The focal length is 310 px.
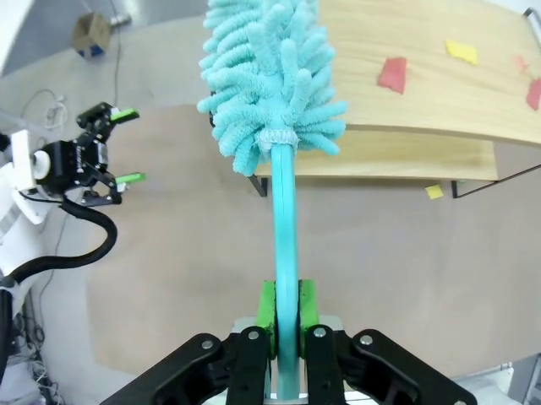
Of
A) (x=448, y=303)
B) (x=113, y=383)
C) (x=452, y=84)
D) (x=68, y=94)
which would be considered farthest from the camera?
(x=68, y=94)

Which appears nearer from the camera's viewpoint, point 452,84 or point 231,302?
point 452,84

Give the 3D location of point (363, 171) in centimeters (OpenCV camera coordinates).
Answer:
(13.1, -5.2, 41.0)

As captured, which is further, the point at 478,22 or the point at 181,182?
the point at 181,182

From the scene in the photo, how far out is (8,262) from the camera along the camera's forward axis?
329 millimetres

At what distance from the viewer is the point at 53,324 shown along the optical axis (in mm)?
1474

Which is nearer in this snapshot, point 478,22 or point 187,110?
point 478,22

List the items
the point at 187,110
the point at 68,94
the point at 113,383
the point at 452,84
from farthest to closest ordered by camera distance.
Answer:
the point at 68,94 → the point at 113,383 → the point at 187,110 → the point at 452,84

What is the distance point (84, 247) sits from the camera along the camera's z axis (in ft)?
4.938

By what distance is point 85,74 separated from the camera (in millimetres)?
1652

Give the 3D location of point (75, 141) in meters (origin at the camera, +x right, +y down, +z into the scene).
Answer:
(-0.287, -0.101, 0.379)

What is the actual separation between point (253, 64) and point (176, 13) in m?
2.016

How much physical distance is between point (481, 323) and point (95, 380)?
6.310 feet

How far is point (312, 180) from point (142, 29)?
6.001 feet

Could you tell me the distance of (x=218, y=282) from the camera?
567mm

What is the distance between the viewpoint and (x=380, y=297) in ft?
1.779

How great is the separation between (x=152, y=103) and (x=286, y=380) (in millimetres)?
1747

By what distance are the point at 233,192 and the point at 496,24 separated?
52.2 centimetres

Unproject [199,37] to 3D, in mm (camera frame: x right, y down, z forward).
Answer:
(-426, -1041, 1609)

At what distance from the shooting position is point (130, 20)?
1.670m

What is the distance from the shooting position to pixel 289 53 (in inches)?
4.48

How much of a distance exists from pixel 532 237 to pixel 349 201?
18.91 inches

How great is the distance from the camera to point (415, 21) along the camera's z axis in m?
0.245
